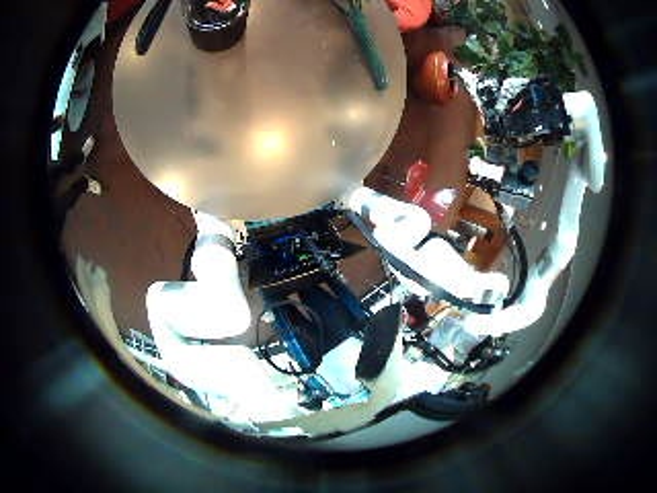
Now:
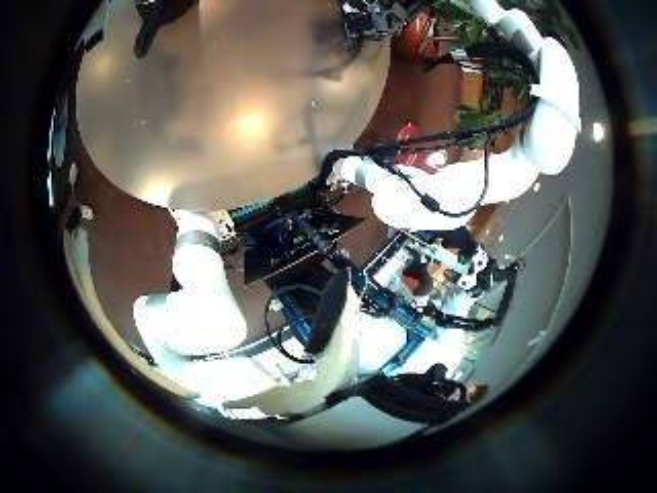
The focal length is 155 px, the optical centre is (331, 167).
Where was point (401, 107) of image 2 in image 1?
[418, 140]
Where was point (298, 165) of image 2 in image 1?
[315, 191]
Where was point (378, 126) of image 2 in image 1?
[393, 157]
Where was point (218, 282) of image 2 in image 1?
[234, 282]
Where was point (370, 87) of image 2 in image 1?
[385, 124]
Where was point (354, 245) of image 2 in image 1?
[352, 273]
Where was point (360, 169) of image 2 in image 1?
[366, 203]
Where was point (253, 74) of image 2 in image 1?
[288, 110]
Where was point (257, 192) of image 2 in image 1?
[277, 209]
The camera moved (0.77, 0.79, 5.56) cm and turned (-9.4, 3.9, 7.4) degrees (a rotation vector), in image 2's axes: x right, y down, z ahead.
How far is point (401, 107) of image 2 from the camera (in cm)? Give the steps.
Same point in image 1: (418, 140)
Lens distortion: too large to triangulate
Depth: about 190.9 cm
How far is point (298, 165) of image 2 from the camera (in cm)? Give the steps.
Same point in image 1: (315, 191)
Lens distortion: small
Corrected for the turn = (315, 191) rotated by (9.4, -3.9, -7.4) degrees = (306, 168)
Parallax in x = 306 - 298 = 8 px, too small to triangulate
Depth: about 37.1 cm
